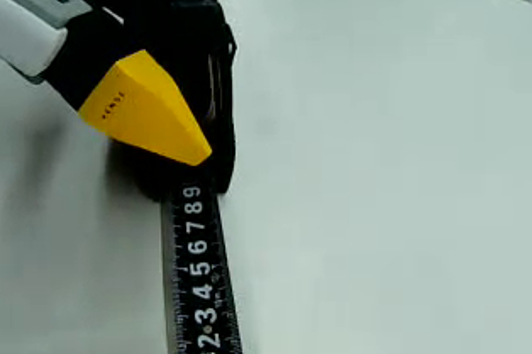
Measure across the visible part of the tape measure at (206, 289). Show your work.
Actual span ≈ 2.2 cm
Endpoints: (170, 296), (230, 286)
Span in the image = √((230 - 170)² + (296 - 286)²) = 61 px
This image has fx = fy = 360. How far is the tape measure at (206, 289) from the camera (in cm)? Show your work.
Depth = focal length · actual span / span in the image = 360 · 2.2 / 61 = 13.0 cm
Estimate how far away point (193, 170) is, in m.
0.16
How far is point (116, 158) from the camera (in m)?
0.20
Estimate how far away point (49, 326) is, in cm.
14.1
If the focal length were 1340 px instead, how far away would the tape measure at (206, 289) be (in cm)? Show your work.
Depth = focal length · actual span / span in the image = 1340 · 2.2 / 61 = 48.3 cm
